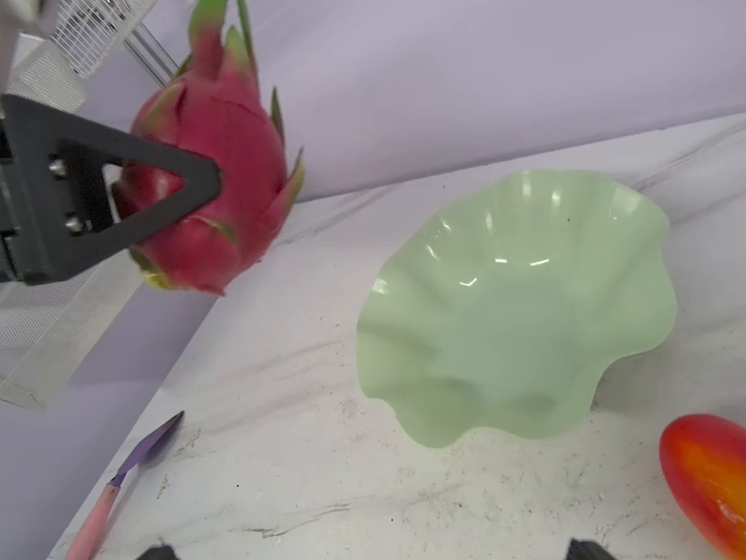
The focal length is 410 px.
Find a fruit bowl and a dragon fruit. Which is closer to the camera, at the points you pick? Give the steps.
Fruit bowl: pixel (527, 290), depth ≈ 35.4 cm
Dragon fruit: pixel (203, 116), depth ≈ 19.9 cm
Compare the depths: 19.9 < 35.4
Answer: dragon fruit
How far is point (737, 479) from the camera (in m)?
0.180
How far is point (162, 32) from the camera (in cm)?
63.9
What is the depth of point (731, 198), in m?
0.300
